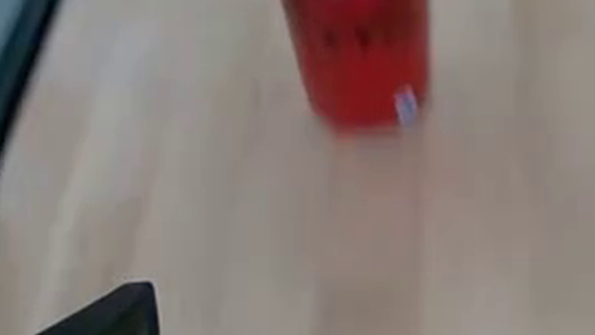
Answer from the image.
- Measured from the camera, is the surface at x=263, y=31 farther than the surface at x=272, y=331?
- Yes
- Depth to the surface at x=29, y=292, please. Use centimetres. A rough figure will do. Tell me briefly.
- 35 cm or so.
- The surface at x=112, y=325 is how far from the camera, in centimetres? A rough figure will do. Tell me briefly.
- 9 cm or so.
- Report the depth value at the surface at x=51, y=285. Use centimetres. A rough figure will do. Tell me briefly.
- Close to 35 cm.
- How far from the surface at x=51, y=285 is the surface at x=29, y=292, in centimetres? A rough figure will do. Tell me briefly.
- ~1 cm
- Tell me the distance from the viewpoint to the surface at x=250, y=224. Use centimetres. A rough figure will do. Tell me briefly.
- The camera is 35 cm from the surface at x=250, y=224.
